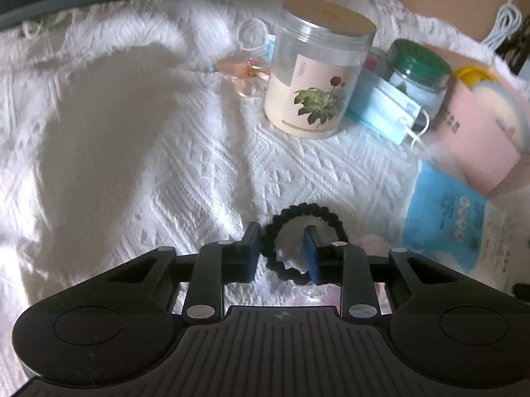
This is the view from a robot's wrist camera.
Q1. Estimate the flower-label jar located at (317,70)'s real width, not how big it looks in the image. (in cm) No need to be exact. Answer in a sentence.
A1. A gripper closing on the flower-label jar located at (317,70) needs an opening of about 7 cm.

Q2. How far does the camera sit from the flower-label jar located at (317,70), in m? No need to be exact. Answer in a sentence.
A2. The distance from the camera to the flower-label jar located at (317,70) is 0.19 m.

